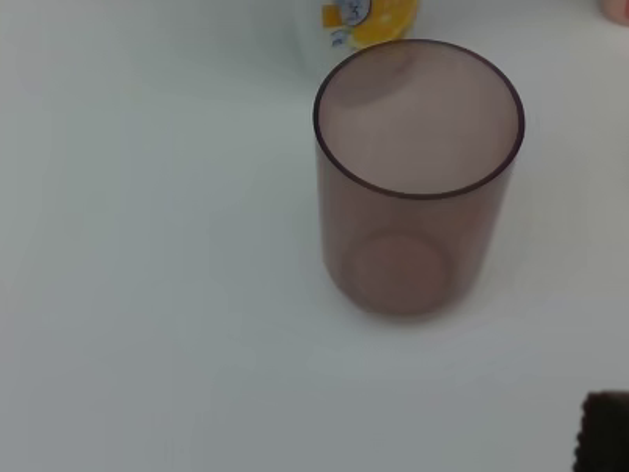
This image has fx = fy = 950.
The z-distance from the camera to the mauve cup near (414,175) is 36.8 cm.
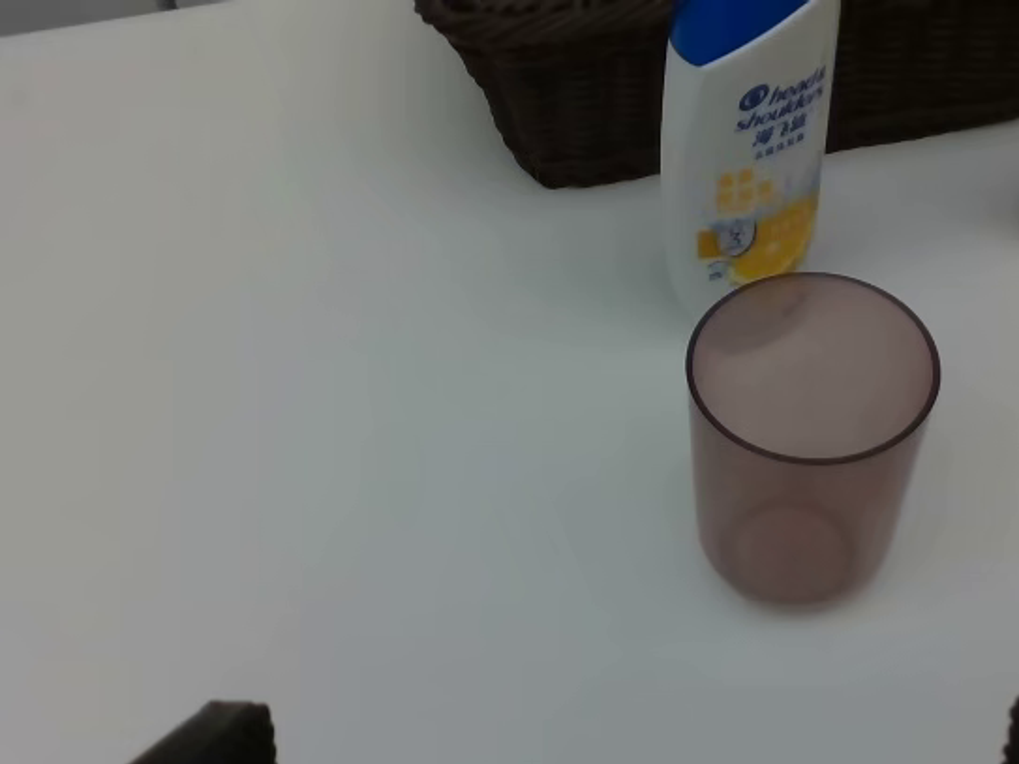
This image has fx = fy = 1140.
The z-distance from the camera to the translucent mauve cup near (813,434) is 36.7 cm.
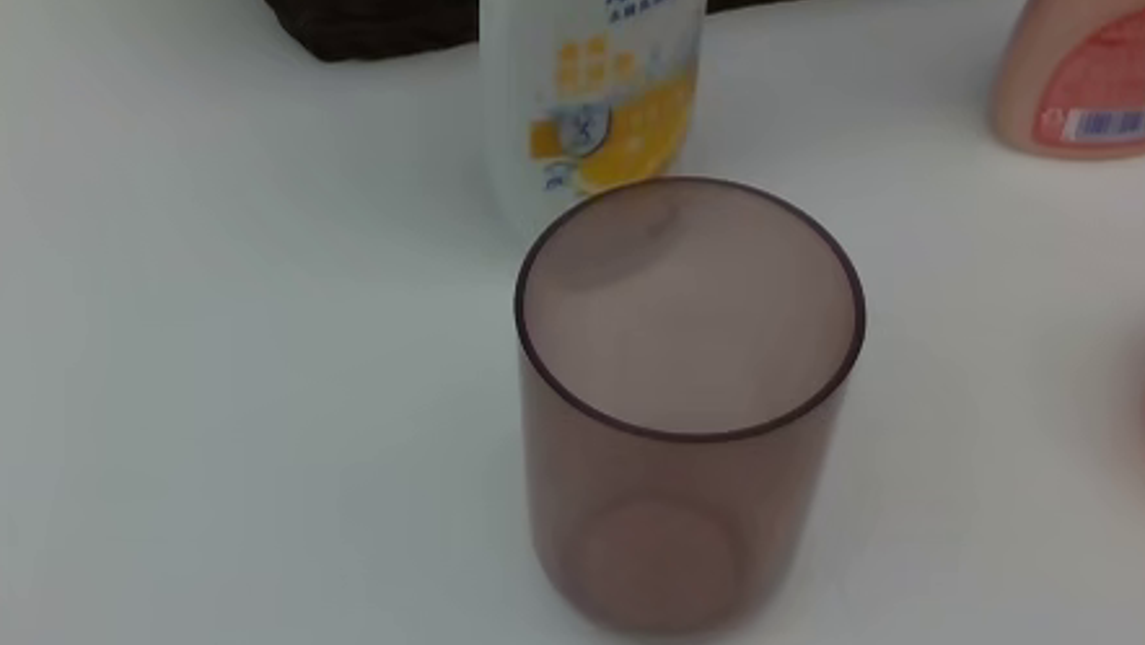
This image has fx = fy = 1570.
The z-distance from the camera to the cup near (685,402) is 36.8 cm.
